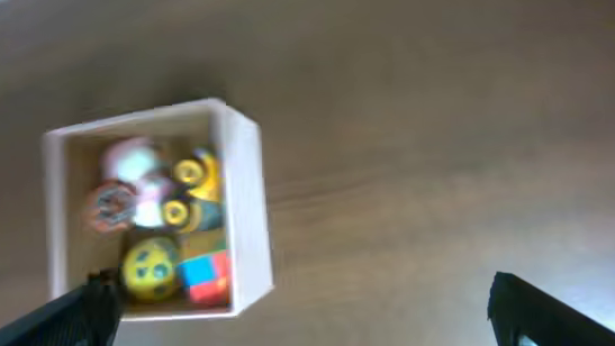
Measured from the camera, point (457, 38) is 0.378 meters away.
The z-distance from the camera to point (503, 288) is 0.089 meters.
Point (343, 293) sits 0.379 meters from the camera.
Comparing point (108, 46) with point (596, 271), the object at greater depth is point (108, 46).
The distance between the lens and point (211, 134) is 0.418 meters.
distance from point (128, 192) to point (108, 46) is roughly 0.218 meters
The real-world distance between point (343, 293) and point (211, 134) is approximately 0.227 meters.
